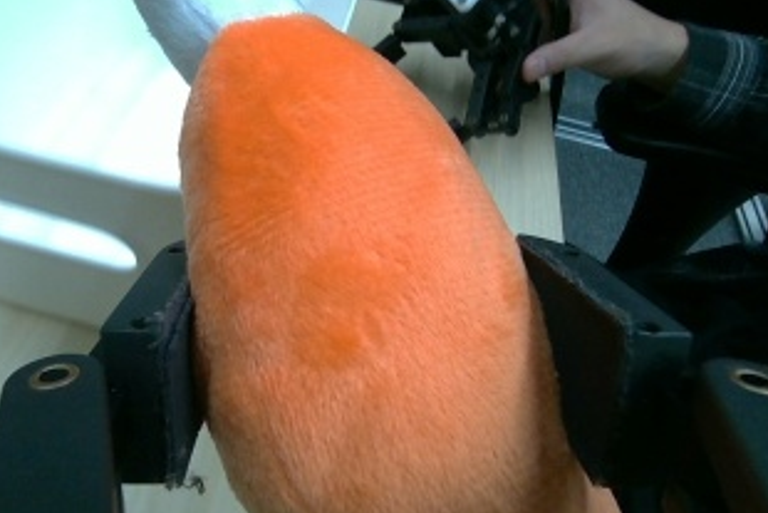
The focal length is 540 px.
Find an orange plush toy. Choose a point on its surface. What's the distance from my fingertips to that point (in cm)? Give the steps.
Where the fingertips would meet: at (365, 276), depth: about 11.4 cm
Orange plush toy: at (375, 375), depth: about 6.9 cm
Ahead = object depth - fingertip depth = 6.9 - 11.4 = -4.5 cm
Right of the fingertips: about -0.3 cm
Down from the fingertips: about 1.0 cm
Total distance = sqrt(ahead^2 + right^2 + down^2) = sqrt((-4.5)^2 + (-0.3)^2 + 1.0^2) = 4.6 cm
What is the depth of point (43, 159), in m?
0.175
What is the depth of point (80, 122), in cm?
36.8
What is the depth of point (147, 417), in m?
0.070
